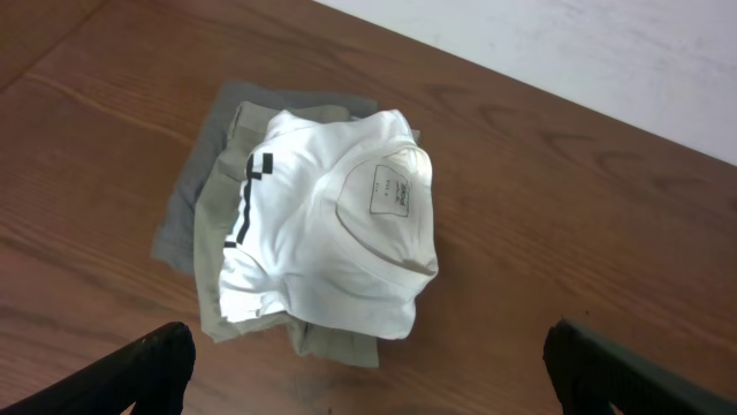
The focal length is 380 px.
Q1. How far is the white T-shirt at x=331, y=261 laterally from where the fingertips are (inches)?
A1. 1.5 to the left

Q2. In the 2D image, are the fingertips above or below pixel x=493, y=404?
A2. above

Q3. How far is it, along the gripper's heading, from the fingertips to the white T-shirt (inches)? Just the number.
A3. 9.0

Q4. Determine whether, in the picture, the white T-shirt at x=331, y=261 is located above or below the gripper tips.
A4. above

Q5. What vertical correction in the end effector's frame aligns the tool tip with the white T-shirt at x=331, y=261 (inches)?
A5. 5.2 down

